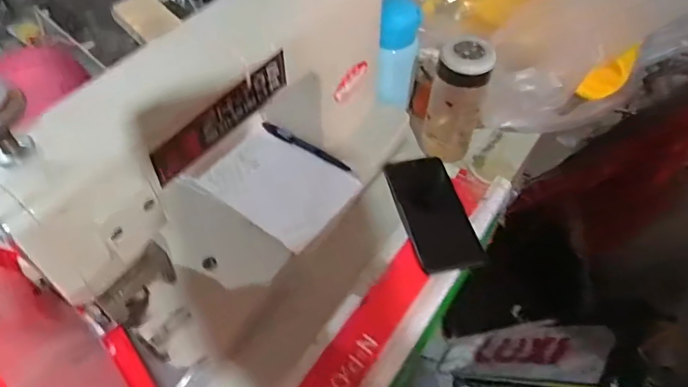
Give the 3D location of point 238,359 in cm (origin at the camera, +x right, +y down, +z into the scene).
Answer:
(-11.0, 16.9, 53.2)

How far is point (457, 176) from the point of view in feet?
2.277

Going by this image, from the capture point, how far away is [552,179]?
3.498ft

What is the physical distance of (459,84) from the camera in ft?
2.003

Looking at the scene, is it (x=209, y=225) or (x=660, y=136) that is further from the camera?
(x=660, y=136)

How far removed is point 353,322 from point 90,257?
29.8cm

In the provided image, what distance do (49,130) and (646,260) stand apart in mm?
1066

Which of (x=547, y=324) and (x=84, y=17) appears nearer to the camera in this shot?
(x=547, y=324)

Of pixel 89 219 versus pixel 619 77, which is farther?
pixel 619 77

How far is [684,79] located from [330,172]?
0.613 metres

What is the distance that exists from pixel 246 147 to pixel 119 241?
275 millimetres

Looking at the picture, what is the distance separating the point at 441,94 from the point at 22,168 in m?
0.467

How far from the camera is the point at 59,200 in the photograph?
337mm

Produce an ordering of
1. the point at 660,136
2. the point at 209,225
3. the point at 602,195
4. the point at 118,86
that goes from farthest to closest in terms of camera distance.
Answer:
1. the point at 602,195
2. the point at 660,136
3. the point at 209,225
4. the point at 118,86

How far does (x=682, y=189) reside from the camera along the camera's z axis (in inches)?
33.88

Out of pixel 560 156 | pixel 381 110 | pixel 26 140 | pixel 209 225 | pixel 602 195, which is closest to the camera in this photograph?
pixel 26 140

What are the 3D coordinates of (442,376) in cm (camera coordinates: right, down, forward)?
(21.2, 40.2, 119.6)

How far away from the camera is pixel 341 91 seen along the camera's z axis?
605mm

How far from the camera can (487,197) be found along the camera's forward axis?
68.0cm

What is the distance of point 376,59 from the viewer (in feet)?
2.100

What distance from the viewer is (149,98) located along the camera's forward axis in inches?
14.91

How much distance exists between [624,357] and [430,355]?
385mm

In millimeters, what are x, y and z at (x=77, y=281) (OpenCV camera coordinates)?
(-211, 70, 391)
